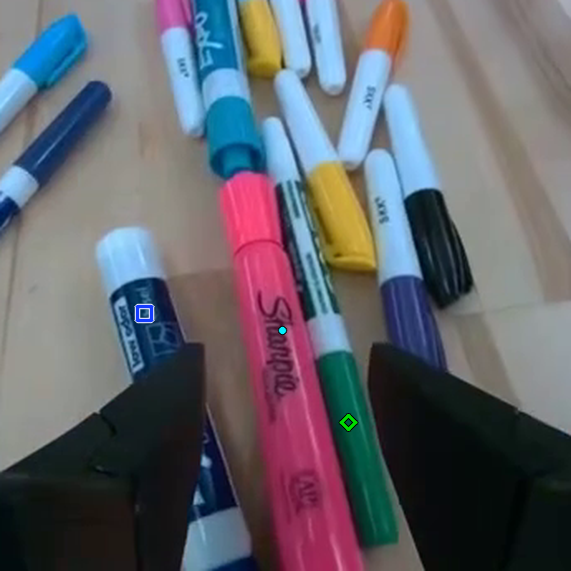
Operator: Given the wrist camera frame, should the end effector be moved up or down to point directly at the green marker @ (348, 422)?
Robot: Down
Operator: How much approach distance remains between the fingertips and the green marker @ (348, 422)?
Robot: Roughly 1.7 cm
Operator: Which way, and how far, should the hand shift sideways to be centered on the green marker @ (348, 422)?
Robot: Right 1.6 cm
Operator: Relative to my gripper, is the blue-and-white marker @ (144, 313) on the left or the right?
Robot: Left
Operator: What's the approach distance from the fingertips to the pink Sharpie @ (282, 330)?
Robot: Roughly 3.1 cm
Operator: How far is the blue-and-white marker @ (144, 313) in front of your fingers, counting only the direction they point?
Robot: Roughly 3.5 cm
